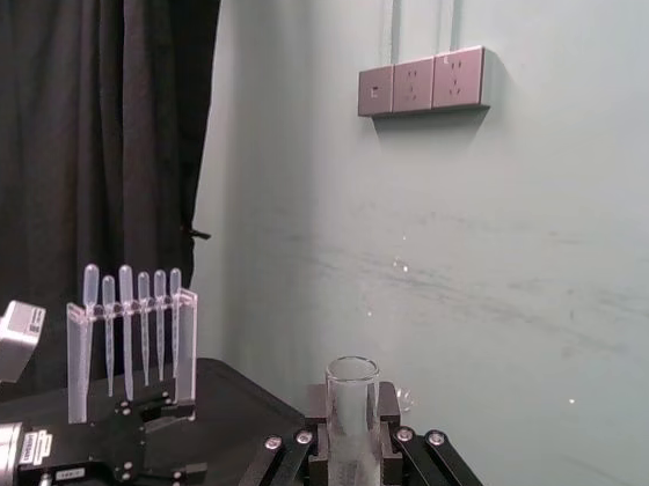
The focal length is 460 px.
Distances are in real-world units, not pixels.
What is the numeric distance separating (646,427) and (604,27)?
54.0cm

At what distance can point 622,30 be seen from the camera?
590 millimetres

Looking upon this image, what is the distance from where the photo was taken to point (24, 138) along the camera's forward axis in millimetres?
1083

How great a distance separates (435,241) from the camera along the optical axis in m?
0.84

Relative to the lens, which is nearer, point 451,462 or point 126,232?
point 451,462

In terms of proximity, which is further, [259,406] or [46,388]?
[46,388]

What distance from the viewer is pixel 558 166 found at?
2.188ft

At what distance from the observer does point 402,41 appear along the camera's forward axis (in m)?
0.86

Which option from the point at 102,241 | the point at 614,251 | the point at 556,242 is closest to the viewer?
the point at 614,251

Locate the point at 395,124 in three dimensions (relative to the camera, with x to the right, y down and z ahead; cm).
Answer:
(13.9, -23.2, 88.9)

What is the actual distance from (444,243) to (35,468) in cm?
66.7

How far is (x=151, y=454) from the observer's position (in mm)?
593

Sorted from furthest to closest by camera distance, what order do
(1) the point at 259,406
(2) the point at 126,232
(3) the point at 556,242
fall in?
(2) the point at 126,232 > (1) the point at 259,406 > (3) the point at 556,242

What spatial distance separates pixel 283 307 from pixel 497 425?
0.62 meters

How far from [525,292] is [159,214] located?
28.24 inches

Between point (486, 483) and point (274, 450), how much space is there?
2.626 ft

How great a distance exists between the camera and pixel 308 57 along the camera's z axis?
106.9 cm

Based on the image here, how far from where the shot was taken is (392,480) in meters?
0.14

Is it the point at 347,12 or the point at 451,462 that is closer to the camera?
the point at 451,462

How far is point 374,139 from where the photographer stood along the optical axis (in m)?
0.93

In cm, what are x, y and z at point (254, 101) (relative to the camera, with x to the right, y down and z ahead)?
(-19.4, -39.4, 125.9)

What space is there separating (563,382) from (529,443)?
127 millimetres

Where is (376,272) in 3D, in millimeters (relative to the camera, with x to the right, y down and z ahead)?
(107, 61, 955)
